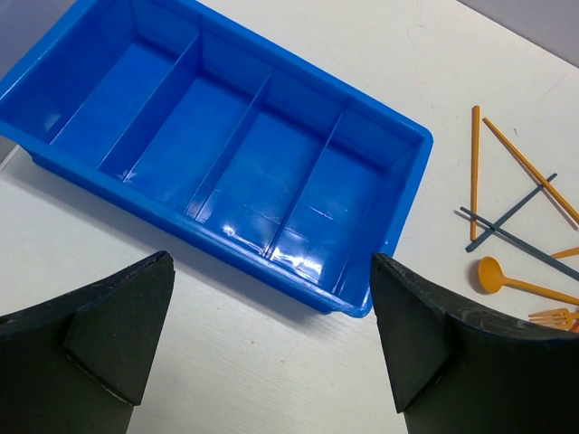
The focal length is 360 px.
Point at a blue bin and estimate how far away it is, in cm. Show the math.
Position in the image: (154, 103)
Edge pixels: (39, 42), (400, 230)
Size in pixels = sqrt((400 - 39)^2 + (230 - 42)^2) = 407 px
True size ≈ 34.7 cm
Distance from the camera = focal length * true size / size in pixels = 360 * 34.7 / 407 = 30.7 cm
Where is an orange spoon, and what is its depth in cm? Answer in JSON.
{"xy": [491, 278], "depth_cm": 40.2}
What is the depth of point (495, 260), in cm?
40.9
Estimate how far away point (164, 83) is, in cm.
33.4
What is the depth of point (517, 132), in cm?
48.0
